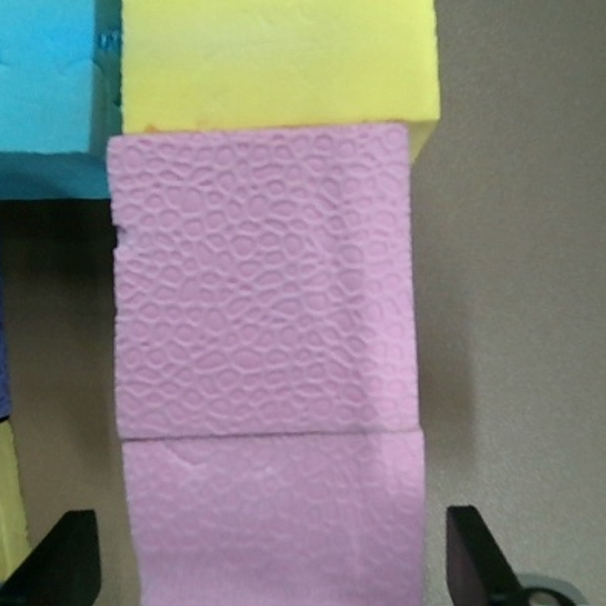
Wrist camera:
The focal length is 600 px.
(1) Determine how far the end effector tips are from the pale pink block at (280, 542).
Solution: Something like 0.047 meters.
